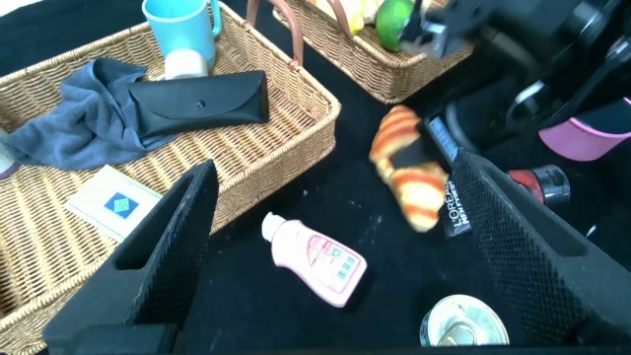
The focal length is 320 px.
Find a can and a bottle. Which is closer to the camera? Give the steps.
Can: at (460, 323), depth ≈ 27.1 cm
Bottle: at (329, 266), depth ≈ 30.1 cm
Compare the depths: 27.1 < 30.1
Closer: can
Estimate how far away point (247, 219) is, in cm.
36.0
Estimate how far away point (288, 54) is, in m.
0.51
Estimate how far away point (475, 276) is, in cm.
32.4
